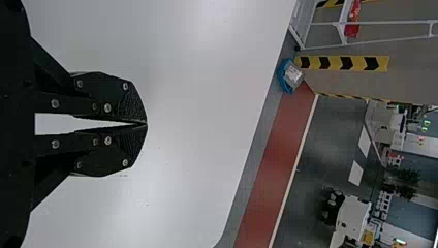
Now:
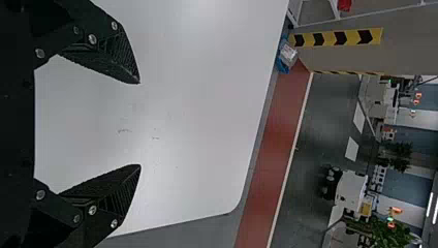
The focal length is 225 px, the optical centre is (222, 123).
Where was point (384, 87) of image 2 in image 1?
[392, 112]
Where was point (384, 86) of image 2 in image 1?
[392, 111]
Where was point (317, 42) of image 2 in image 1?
[323, 66]
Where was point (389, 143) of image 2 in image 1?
[396, 169]
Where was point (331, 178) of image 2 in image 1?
[332, 202]
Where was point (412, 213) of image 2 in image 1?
[418, 245]
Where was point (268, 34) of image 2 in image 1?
[261, 65]
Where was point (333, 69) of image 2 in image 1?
[338, 93]
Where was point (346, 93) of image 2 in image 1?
[352, 117]
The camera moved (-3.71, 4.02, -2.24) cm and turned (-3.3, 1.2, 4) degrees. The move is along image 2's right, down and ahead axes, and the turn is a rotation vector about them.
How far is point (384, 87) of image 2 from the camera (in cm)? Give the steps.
Same point in image 1: (392, 112)
Lens distortion: small
Corrected for the turn = (392, 112) rotated by (3.3, -1.2, -4) degrees = (384, 88)
Shift in y = 88 - 87 = 1 px, too small to triangulate
Depth by eye ≈ 567.1 cm
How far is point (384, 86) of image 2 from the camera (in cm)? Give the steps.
Same point in image 1: (392, 111)
Lens distortion: small
Corrected for the turn = (392, 111) rotated by (3.3, -1.2, -4) degrees = (384, 87)
Shift in y = 87 - 86 = 1 px, too small to triangulate
Depth by eye ≈ 567.3 cm
